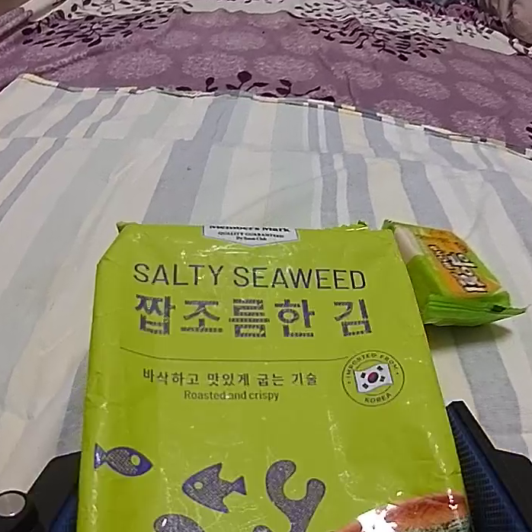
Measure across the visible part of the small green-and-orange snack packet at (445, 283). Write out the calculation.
Real size ≈ 7.4 cm
Endpoints: (393, 221), (482, 326)
Size in the image = √((482 - 393)² + (326 - 221)²) = 138 px
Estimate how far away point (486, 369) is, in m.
0.230
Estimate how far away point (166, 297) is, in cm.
10.9
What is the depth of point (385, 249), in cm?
13.2
